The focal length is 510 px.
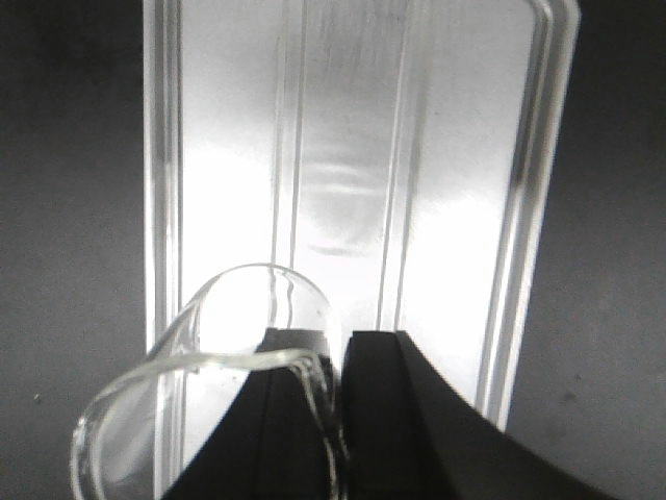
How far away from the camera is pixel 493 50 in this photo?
0.624 feet

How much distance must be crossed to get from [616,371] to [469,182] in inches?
4.17

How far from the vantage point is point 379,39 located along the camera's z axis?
19.0cm

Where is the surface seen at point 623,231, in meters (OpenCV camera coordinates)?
(0.117, 0.000, 0.207)

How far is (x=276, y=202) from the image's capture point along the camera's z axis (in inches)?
7.95

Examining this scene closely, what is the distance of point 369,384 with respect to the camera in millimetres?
93

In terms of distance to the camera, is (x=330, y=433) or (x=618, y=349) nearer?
(x=330, y=433)

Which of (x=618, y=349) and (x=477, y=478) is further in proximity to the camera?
(x=618, y=349)

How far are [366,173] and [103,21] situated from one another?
11.5cm

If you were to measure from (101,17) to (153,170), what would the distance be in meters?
0.06

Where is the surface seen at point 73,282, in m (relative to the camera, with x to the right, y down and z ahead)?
(-0.110, 0.021, 0.221)

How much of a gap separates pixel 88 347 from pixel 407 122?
6.55 inches

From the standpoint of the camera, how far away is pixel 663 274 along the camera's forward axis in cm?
21.1

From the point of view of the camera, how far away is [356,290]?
0.690ft

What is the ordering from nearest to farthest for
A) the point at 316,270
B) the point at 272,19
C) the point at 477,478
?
1. the point at 477,478
2. the point at 272,19
3. the point at 316,270

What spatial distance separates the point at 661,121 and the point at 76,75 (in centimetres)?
22.4

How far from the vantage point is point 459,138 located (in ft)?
0.65

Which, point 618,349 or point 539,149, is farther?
point 618,349

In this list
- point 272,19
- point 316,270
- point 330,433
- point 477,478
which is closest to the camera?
point 477,478

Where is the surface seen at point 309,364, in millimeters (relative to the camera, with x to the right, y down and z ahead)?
(-4, 25, 99)

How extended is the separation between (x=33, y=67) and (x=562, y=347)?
9.49 inches

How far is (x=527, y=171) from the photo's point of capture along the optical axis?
0.20 meters

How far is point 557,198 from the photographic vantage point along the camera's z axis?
0.20 m
